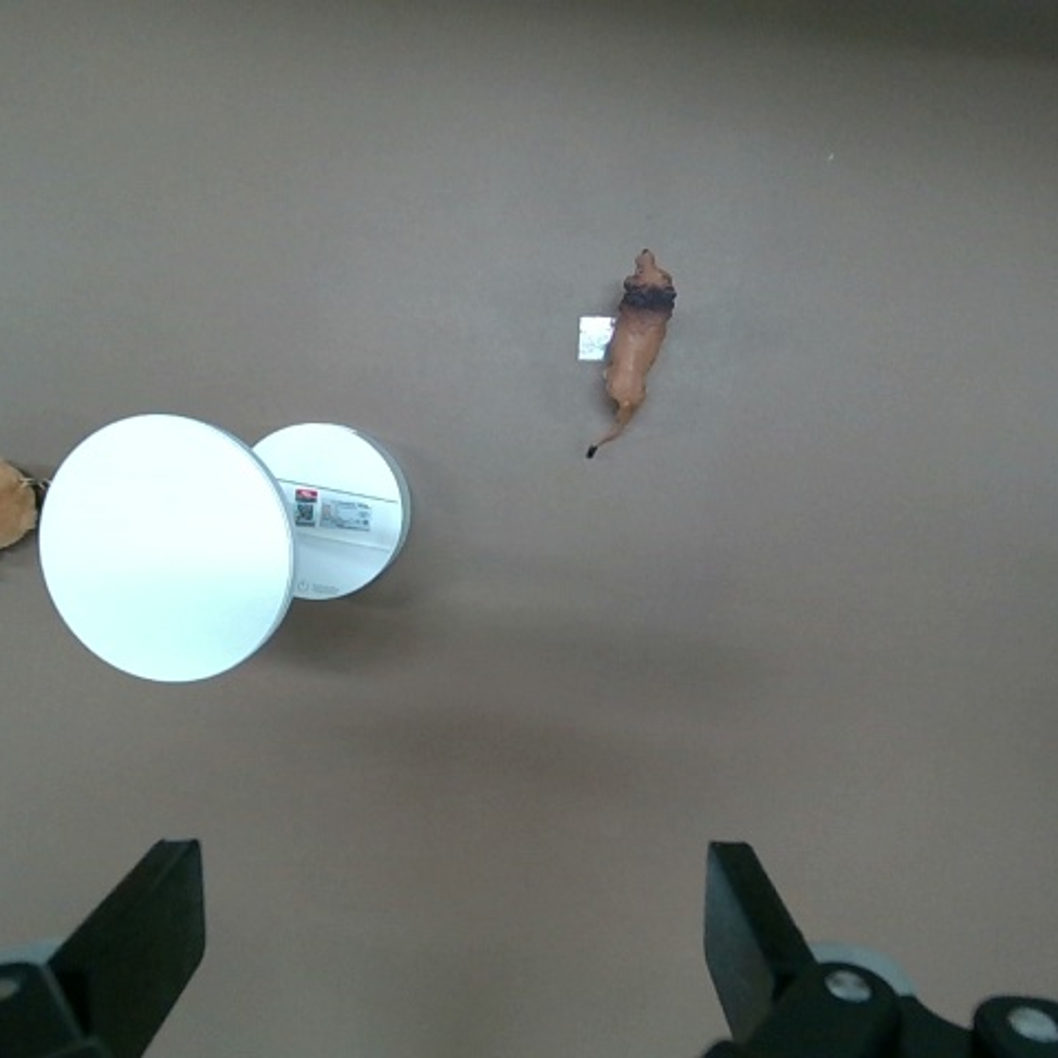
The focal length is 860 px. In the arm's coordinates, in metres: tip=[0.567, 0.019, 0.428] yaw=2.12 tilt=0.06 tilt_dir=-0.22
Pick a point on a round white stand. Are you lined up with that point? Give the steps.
Round white stand: pixel (166, 547)
Going straight down, the gripper lands at: (523, 546)
Error right in the image ≈ -0.147 m
Error up in the image ≈ 0.035 m
Image right, in the arm's axes = (cos(yaw), sin(yaw)) = (cos(2.12), sin(2.12)) = (-0.522, 0.853)
Image up, in the arm's axes = (-sin(yaw), cos(yaw)) = (-0.853, -0.522)
Move = error right * image right + error up * image up = -0.147 * (-0.522, 0.853) + 0.035 * (-0.853, -0.522) = (0.047, -0.144) m
Target = tip + move = (0.567, 0.019) + (0.047, -0.144) = (0.614, -0.125) m
Length of the move = sqrt(0.047^2 + (-0.144)^2) = 0.151 m
Lined up (within 0.02 m)? 0.151 >= 0.02, so no
